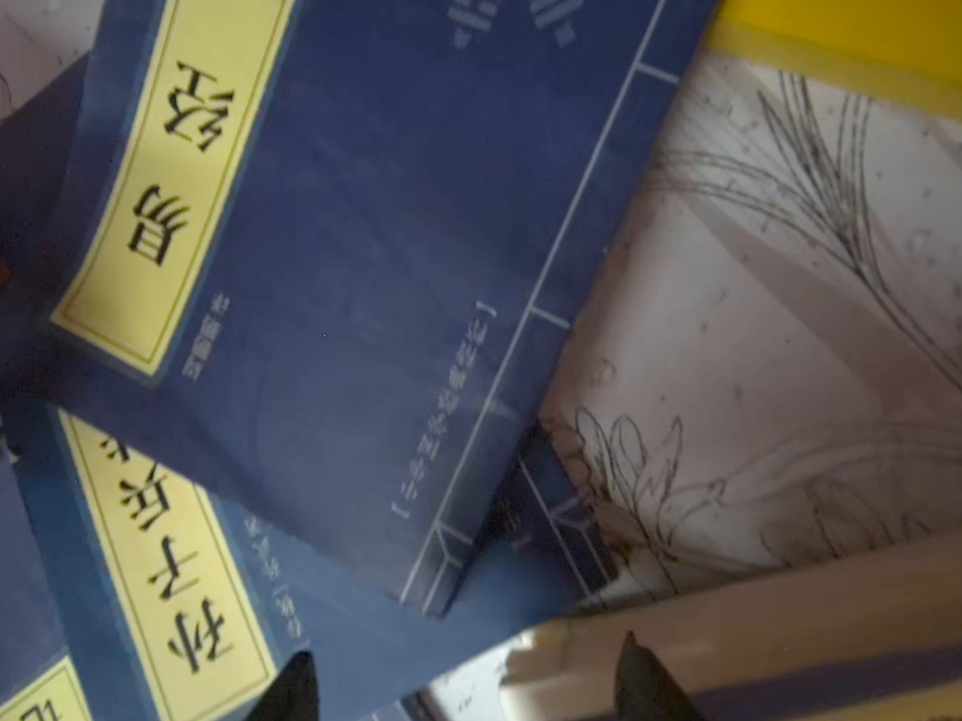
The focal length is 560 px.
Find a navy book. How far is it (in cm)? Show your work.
Location: (385, 72)
Opposite edges: (98, 35), (600, 256)
Apparent span = sqrt((600 - 98)^2 + (256 - 35)^2) = 548 px
Physical span: about 13.3 cm
Distance = focal length * physical span / apparent span = 560 * 13.3 / 548 = 13.6 cm
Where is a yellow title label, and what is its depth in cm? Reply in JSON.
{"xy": [226, 10], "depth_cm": 13.3}
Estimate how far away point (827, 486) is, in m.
0.125
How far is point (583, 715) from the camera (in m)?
0.115
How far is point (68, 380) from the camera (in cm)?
14.1
